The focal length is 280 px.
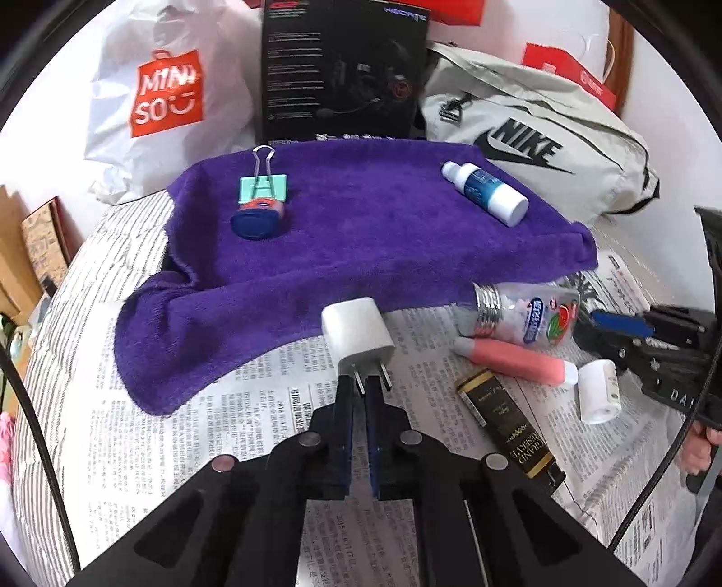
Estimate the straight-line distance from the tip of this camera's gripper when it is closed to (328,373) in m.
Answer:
0.02

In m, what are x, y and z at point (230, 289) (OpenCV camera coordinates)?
(-0.056, -0.011, 0.114)

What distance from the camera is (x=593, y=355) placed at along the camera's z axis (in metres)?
0.15

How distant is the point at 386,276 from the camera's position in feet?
0.44

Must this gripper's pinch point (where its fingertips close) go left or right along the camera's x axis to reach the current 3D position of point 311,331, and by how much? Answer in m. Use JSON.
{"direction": "left", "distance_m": 0.024}

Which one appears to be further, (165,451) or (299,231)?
(299,231)

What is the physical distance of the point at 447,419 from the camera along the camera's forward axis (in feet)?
0.41

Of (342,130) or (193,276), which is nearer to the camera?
(193,276)

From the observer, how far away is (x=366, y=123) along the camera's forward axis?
315 millimetres

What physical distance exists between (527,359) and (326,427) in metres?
0.12

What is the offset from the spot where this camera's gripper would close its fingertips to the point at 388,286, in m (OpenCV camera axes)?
(0.016, -0.048, 0.010)

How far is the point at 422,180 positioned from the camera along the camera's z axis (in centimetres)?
27.6

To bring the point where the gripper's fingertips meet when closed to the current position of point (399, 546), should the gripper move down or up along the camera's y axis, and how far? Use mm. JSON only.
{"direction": "down", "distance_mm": 60}

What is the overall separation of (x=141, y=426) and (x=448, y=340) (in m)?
0.18

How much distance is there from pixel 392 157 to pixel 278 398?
283 millimetres

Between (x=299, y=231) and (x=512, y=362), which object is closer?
(x=512, y=362)

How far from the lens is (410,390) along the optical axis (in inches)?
5.22

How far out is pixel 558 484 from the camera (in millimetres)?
88

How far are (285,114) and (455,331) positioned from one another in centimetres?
33.2

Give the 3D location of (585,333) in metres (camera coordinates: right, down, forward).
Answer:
(0.161, 0.014, 0.146)

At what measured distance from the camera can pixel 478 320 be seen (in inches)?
5.31

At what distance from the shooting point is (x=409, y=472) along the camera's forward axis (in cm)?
6.6

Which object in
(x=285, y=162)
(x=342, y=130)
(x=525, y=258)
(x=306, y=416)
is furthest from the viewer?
(x=342, y=130)

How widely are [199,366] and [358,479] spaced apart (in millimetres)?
93

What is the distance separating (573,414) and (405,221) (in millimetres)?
191

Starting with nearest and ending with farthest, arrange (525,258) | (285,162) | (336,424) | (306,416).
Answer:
(336,424)
(306,416)
(525,258)
(285,162)

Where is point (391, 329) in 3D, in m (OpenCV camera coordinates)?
(0.019, 0.009, 0.155)
